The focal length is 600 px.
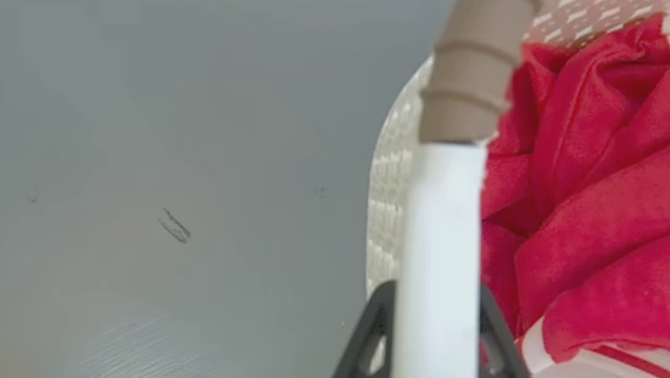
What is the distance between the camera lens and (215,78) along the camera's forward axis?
0.37 meters

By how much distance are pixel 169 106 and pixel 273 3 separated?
85mm

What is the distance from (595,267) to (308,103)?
0.23m

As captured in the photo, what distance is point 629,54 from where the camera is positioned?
179 millimetres

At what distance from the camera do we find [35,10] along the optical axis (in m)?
0.35

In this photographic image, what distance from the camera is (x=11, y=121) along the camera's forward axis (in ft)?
1.21

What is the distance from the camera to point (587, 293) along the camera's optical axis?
6.60 inches

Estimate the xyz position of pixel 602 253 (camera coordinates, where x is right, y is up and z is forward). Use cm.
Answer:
(8.1, -1.9, 17.2)

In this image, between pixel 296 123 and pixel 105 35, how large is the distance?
0.11 meters

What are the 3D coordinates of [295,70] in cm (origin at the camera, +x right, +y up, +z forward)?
(-2.2, 6.9, 36.6)

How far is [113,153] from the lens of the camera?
1.239 feet

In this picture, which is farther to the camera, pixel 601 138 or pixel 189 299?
pixel 189 299

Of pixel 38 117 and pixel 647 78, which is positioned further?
pixel 38 117

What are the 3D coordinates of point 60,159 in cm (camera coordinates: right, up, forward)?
(-16.2, 1.7, 37.8)

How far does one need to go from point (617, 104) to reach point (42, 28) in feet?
1.00

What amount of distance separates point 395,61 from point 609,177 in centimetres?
19.8

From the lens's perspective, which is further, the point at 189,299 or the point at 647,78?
the point at 189,299

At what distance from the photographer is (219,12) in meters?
0.36

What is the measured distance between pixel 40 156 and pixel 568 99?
1.035ft

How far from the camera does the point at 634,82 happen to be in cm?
17.9

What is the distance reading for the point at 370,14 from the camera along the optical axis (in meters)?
0.35
